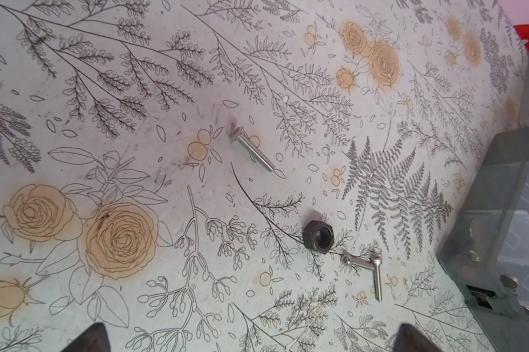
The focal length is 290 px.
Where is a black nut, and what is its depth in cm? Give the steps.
Location: (318, 234)
Endpoints: (302, 231), (334, 242)
Apparent size = sqrt((334 - 302)^2 + (242 - 231)^2) = 34 px
True size: about 2.6 cm
Distance from the camera = focal length * true size / apparent size = 290 * 2.6 / 34 = 22.2 cm
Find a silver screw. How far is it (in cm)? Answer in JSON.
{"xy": [237, 137], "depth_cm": 19.3}
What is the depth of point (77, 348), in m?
0.080
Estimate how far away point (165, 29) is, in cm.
18.3
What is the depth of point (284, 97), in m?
0.220
